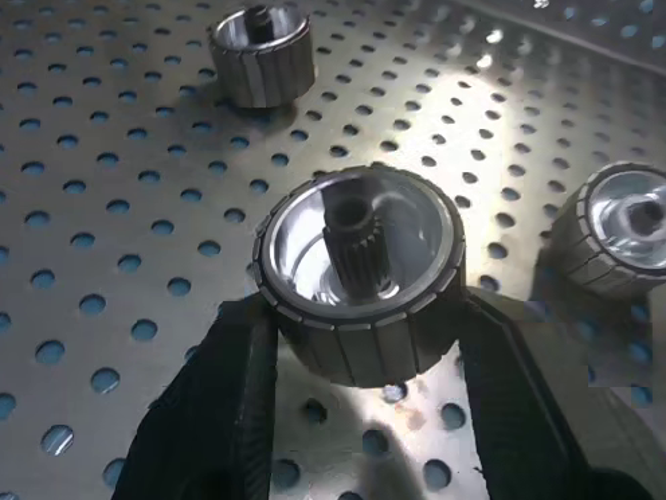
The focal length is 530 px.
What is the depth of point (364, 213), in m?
0.094
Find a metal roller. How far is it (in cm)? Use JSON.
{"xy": [357, 257], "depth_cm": 9.2}
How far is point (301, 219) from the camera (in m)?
0.110
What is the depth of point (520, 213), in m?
0.178
